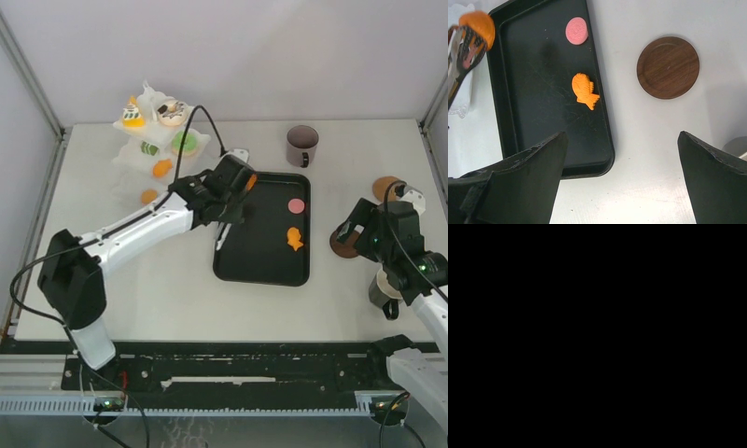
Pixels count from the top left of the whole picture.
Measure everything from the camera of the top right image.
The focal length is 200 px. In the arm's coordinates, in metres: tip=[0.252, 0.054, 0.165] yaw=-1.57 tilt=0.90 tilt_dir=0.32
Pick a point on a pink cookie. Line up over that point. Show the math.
Pink cookie: at (576, 30)
Where the gripper would land: (663, 118)
Gap right in the picture ≈ -0.147 m
Gap up in the picture ≈ 0.144 m
Picture right, in the arm's axes = (cos(yaw), sin(yaw)) = (cos(-1.57), sin(-1.57)) = (0.001, -1.000)
Picture up, in the arm's axes = (-sin(yaw), cos(yaw)) = (1.000, 0.001)
Move = gap right × picture right + gap up × picture up = -0.147 × (0.001, -1.000) + 0.144 × (1.000, 0.001) = (0.144, 0.147) m
New position = tip + move = (0.252, 0.054) + (0.144, 0.147) = (0.396, 0.201) m
Distance to move = √(0.144² + 0.147²) = 0.206 m
Lined up before moving (within 0.02 m)? 0.206 ≥ 0.02, so no
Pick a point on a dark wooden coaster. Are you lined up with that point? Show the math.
Dark wooden coaster: at (669, 67)
Where the gripper would land: (663, 118)
Gap right in the picture ≈ 0.008 m
Gap up in the picture ≈ 0.075 m
Picture right, in the arm's axes = (cos(yaw), sin(yaw)) = (cos(-1.57), sin(-1.57)) = (0.001, -1.000)
Picture up, in the arm's axes = (-sin(yaw), cos(yaw)) = (1.000, 0.001)
Move = gap right × picture right + gap up × picture up = 0.008 × (0.001, -1.000) + 0.075 × (1.000, 0.001) = (0.075, -0.008) m
New position = tip + move = (0.252, 0.054) + (0.075, -0.008) = (0.327, 0.046) m
Distance to move = √(0.075² + (-0.008)²) = 0.075 m
Lined up (within 0.02 m)? 0.075 ≥ 0.02, so no
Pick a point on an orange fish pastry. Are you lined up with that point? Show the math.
Orange fish pastry: at (585, 90)
Where the gripper would land: (663, 118)
Gap right in the picture ≈ -0.124 m
Gap up in the picture ≈ 0.043 m
Picture right, in the arm's axes = (cos(yaw), sin(yaw)) = (cos(-1.57), sin(-1.57)) = (0.001, -1.000)
Picture up, in the arm's axes = (-sin(yaw), cos(yaw)) = (1.000, 0.001)
Move = gap right × picture right + gap up × picture up = -0.124 × (0.001, -1.000) + 0.043 × (1.000, 0.001) = (0.043, 0.124) m
New position = tip + move = (0.252, 0.054) + (0.043, 0.124) = (0.295, 0.178) m
Distance to move = √(0.043² + 0.124²) = 0.131 m
Lined up (within 0.02 m)? 0.131 ≥ 0.02, so no
